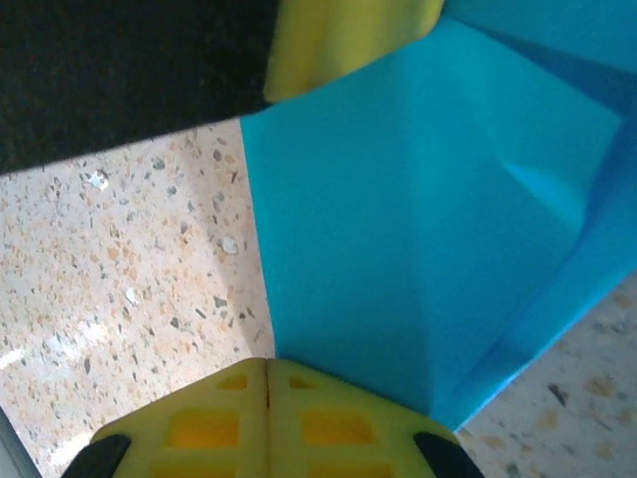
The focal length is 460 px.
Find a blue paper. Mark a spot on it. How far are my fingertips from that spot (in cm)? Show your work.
Where the fingertips would meet: at (270, 384), depth ≈ 9.3 cm
Blue paper: at (422, 186), depth ≈ 7.0 cm
Forward = object depth - fingertip depth = 7.0 - 9.3 = -2.3 cm
Right of the fingertips ≈ 2.3 cm
Down from the fingertips ≈ -3.9 cm
Straight-line distance = sqrt(forward^2 + right^2 + down^2) = sqrt((-2.3)^2 + 2.3^2 + (-3.9)^2) = 5.1 cm
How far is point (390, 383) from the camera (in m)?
0.08
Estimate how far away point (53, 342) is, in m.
0.16
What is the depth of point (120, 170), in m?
0.13
